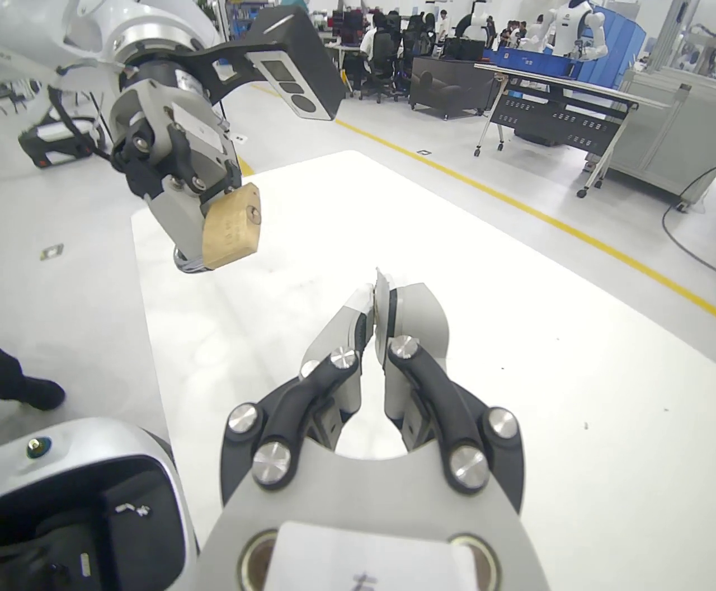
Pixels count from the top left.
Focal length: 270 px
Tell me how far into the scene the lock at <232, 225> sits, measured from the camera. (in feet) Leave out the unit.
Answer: 0.5
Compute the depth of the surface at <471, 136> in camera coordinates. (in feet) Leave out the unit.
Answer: 10.5
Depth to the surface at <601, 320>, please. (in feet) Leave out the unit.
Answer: 1.2
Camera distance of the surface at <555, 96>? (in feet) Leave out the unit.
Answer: 6.7
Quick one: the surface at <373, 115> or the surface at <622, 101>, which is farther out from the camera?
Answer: surface at <373, 115>
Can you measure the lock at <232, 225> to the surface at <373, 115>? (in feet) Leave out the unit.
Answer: 14.5
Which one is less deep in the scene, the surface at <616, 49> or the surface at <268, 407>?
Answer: surface at <268, 407>
